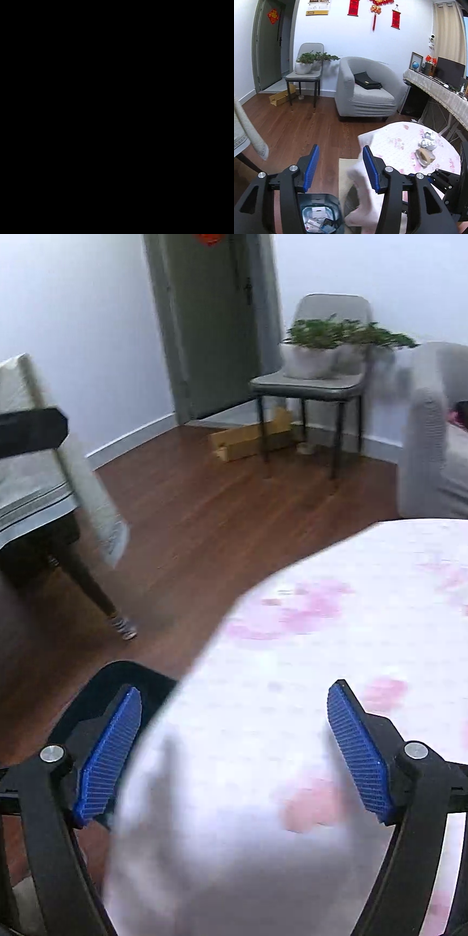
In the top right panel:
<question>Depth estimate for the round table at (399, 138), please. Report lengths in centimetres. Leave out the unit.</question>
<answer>34.7</answer>
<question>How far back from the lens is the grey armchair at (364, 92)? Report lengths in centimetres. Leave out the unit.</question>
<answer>108.9</answer>
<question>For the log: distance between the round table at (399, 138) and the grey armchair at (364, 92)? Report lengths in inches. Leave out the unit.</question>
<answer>31.9</answer>
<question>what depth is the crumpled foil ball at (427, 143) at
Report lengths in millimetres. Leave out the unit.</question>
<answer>288</answer>
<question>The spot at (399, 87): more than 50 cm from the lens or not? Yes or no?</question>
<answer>yes</answer>
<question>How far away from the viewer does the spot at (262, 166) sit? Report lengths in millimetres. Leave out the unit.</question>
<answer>578</answer>
